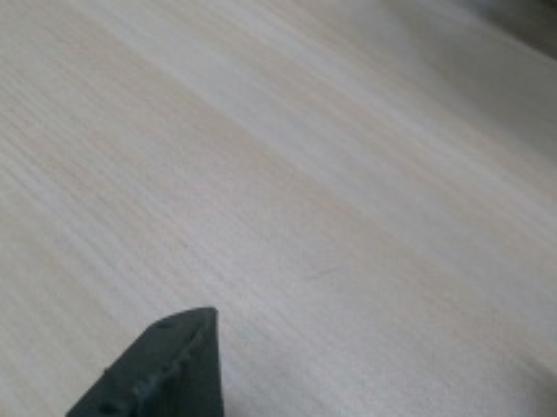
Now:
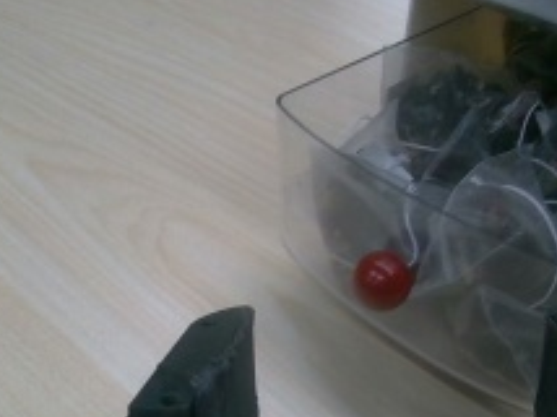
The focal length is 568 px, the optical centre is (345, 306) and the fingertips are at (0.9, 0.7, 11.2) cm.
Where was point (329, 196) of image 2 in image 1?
out of view
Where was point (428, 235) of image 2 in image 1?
out of view
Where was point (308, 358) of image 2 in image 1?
[423, 56]
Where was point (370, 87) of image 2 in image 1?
out of view
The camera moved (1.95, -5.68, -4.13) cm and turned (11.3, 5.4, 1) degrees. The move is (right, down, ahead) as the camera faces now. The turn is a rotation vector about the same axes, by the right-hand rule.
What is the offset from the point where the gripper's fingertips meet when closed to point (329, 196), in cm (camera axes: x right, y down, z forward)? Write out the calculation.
Same point in image 1: out of view, so can't triangulate
Depth by eye ~ 17.2 cm
Right of the camera = (x - centre x) * depth / focal length = (329 - 345) * 17.2 / 568 = -0.5 cm
Down from the camera = (y - centre y) * depth / focal length = (196 - 306) * 17.2 / 568 = -3.3 cm
Offset = (right, down, depth) - fingertips = (-0.5, -3.3, 17.2) - (0.9, 0.7, 11.2) = (-1.4, -4.0, 6.0) cm
Would closing now pinch that exact spot? no
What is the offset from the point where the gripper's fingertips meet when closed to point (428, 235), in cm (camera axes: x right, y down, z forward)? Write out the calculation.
Same point in image 1: out of view, so can't triangulate
Depth by eye ~ 15.7 cm
Right of the camera = (x - centre x) * depth / focal length = (428 - 345) * 15.7 / 568 = 2.3 cm
Down from the camera = (y - centre y) * depth / focal length = (235 - 306) * 15.7 / 568 = -2.0 cm
Offset = (right, down, depth) - fingertips = (2.3, -2.0, 15.7) - (0.9, 0.7, 11.2) = (1.4, -2.7, 4.5) cm
Would closing now pinch that exact spot? no
